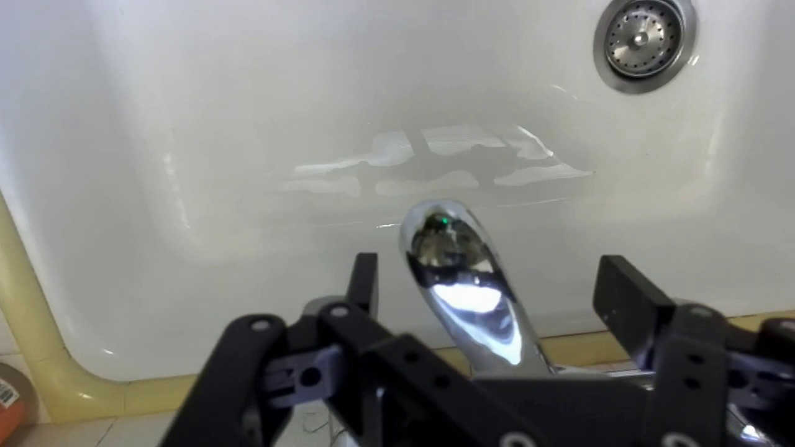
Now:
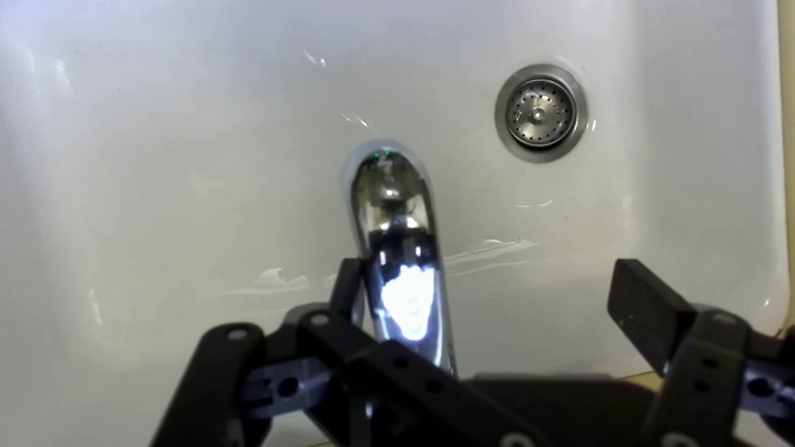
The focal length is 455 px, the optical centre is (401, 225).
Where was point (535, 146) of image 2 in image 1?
[628, 75]
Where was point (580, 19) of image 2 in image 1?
out of view
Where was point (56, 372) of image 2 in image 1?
[150, 262]
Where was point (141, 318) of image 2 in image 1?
[221, 218]
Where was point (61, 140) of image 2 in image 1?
[140, 32]
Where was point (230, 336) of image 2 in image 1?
on the gripper
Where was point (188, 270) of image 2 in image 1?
[266, 176]
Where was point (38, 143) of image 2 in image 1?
[118, 34]
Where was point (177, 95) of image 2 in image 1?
out of view
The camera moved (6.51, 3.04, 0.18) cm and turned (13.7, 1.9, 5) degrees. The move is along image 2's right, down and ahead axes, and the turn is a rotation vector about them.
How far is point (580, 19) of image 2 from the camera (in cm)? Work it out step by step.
Same point in image 1: out of view, so can't triangulate
Depth by eye ~ 51.0 cm
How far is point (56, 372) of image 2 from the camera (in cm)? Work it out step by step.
Same point in image 1: (150, 262)
Lens distortion: small
With the camera's turn undone = (150, 262) rotated by (-13.7, -1.9, -5) degrees = (124, 403)
Parallax in x = 124 - 56 = 68 px
Pixels from centre = 124 - 401 = -277 px
Depth = (focal length * move right - pixels from centre * move ahead) / parallax = (455 * 6.51 - (-277) * 0.18) / 68 = (2962.05 - (-49.86)) / 68 = 3011.91 / 68 = 44.3 cm
